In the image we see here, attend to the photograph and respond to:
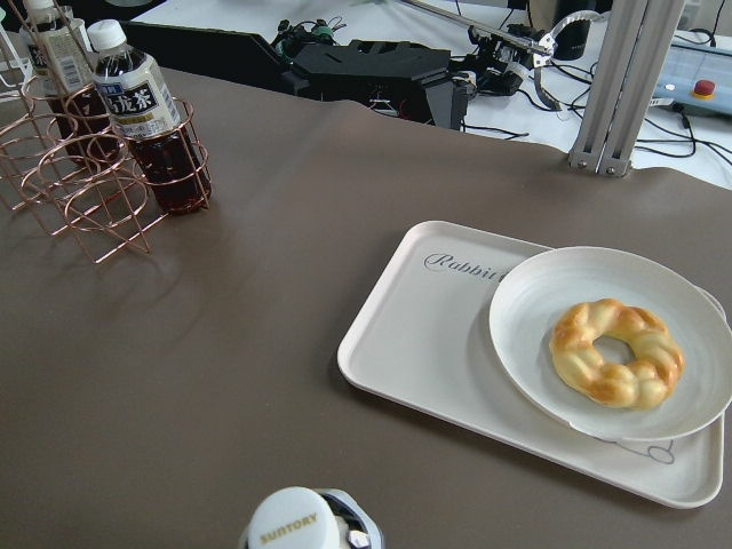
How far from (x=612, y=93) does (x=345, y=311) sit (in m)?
0.370

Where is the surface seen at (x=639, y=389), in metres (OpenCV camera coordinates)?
(0.210, 0.090, 0.407)

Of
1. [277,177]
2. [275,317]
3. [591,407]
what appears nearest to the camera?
[591,407]

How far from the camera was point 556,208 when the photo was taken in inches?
23.58

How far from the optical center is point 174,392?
1.527 feet

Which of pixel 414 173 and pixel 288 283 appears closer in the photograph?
pixel 288 283

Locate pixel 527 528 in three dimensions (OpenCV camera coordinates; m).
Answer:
(0.113, 0.180, 0.372)

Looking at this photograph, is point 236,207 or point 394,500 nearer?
point 394,500

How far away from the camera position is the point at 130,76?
49.9cm

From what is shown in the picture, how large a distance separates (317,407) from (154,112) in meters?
0.335

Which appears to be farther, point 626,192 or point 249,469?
point 626,192

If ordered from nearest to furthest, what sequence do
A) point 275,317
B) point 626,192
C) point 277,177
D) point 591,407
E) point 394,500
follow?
1. point 394,500
2. point 591,407
3. point 275,317
4. point 626,192
5. point 277,177

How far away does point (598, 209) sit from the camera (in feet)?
1.945

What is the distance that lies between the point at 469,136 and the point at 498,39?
0.356m

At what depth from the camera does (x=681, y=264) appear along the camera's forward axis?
0.532 m

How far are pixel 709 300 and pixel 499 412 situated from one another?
214 mm

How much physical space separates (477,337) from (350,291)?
0.442 ft

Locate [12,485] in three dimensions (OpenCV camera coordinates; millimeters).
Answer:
(-281, 168, 416)

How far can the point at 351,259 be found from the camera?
0.565 m

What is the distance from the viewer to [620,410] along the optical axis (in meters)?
0.422

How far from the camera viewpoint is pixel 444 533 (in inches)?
14.70

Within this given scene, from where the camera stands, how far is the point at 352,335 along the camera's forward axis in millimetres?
485

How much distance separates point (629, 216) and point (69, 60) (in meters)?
0.659
